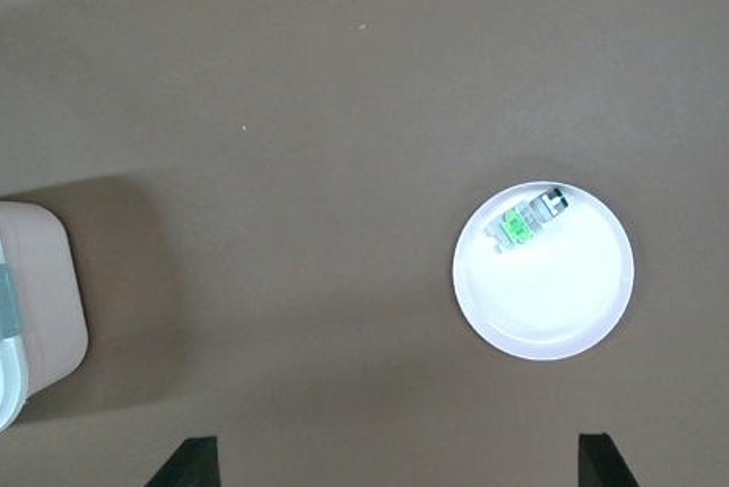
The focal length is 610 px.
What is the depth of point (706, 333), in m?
0.636
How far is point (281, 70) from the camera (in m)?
0.653
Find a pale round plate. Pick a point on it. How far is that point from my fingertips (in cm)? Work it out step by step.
Where the fingertips would meet: pixel (399, 446), depth ≈ 16.4 cm
Pale round plate: pixel (547, 300), depth ≈ 64.4 cm
Forward = object depth - fingertip depth = 64.4 - 16.4 = 48.0 cm
Right of the fingertips ≈ 12.4 cm
Down from the fingertips ≈ 2.0 cm
Distance = sqrt(forward^2 + right^2 + down^2) = sqrt(48.0^2 + 12.4^2 + 2.0^2) = 49.6 cm
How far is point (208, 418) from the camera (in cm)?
67.7
